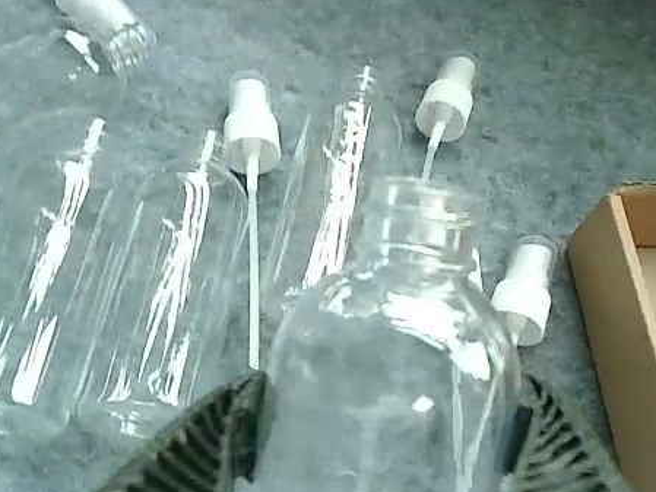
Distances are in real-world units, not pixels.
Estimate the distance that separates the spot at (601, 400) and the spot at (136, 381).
~0.173 metres
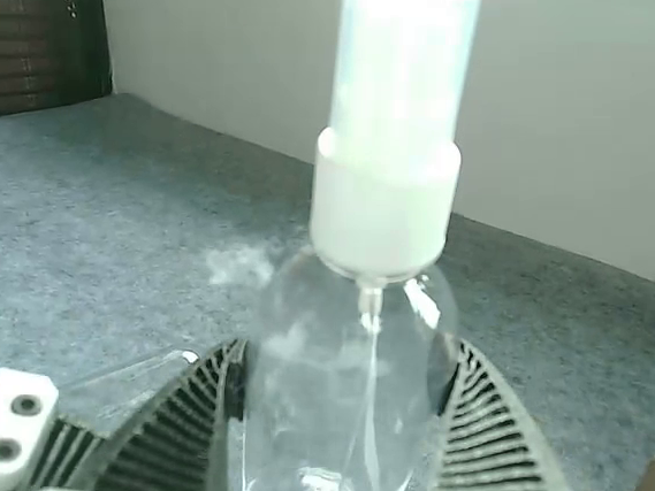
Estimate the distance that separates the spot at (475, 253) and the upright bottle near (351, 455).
~0.352 metres
